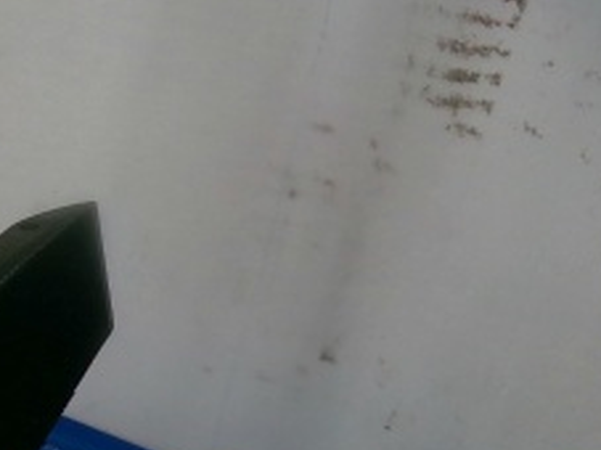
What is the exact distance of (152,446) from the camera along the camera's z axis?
287 mm

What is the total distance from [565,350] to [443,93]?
12.1 centimetres

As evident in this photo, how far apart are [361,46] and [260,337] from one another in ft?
0.452

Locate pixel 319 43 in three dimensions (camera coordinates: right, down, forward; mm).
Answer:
(8, -78, 243)

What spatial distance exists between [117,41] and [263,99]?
2.88 inches

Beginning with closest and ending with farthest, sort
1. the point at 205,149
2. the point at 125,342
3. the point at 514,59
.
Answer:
the point at 514,59, the point at 205,149, the point at 125,342

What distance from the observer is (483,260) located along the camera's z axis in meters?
0.244

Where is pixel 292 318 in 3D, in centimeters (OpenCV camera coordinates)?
(-0.4, 4.3, 26.3)

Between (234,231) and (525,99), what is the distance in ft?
0.449

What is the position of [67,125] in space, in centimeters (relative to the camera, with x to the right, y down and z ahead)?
(-11.0, -4.7, 27.0)

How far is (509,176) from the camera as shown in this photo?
0.778 feet

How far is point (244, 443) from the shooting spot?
0.277 metres

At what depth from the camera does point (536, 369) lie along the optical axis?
24.7 cm

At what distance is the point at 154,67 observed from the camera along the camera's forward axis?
0.845ft

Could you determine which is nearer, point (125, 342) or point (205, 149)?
point (205, 149)

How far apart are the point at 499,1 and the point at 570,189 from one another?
0.269ft

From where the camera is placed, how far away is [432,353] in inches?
10.00

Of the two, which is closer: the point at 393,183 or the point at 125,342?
the point at 393,183

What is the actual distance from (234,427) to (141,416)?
4.7 cm

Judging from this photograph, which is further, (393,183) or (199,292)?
(199,292)

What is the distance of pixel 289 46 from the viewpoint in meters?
0.245

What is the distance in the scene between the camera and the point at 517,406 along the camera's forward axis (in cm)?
25.1

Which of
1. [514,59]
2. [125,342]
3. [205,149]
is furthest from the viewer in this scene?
[125,342]
